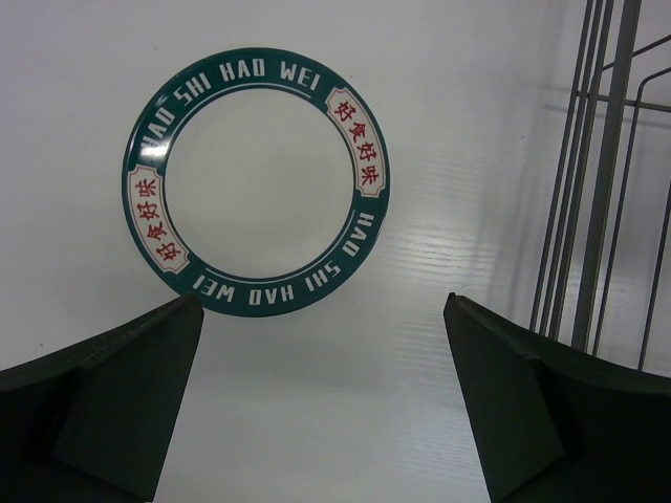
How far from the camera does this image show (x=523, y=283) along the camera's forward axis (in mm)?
281

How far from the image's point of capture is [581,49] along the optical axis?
0.281 meters

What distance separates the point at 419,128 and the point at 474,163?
45mm

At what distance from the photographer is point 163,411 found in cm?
11.6

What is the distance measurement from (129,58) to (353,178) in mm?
183

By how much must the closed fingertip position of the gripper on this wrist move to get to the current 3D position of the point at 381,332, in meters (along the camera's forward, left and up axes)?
(0.135, -0.036, -0.037)

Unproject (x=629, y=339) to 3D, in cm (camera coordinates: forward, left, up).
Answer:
(27.7, -19.8, -5.9)

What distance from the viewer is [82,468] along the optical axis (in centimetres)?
8.0

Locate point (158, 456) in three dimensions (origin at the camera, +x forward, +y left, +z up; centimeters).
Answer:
(11.3, 5.0, -5.7)

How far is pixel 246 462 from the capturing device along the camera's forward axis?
287 mm

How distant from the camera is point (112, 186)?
0.951 feet

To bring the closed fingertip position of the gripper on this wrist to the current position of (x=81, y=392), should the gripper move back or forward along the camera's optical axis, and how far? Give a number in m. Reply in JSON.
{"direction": "back", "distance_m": 0.070}

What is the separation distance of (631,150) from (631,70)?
0.055m

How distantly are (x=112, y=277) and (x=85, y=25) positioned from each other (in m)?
0.182

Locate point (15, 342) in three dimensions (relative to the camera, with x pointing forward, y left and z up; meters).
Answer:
(0.292, 0.233, -0.065)

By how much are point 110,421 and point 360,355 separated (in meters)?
0.209

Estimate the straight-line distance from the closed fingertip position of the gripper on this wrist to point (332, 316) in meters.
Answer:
0.139

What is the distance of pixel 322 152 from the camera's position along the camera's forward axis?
284mm

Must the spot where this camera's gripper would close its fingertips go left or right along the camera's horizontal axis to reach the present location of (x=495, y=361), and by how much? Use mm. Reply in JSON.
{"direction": "right", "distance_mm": 45}

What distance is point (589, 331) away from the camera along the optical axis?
0.273 metres

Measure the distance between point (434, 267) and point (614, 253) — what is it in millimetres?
123

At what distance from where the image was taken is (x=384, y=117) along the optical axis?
0.284 metres
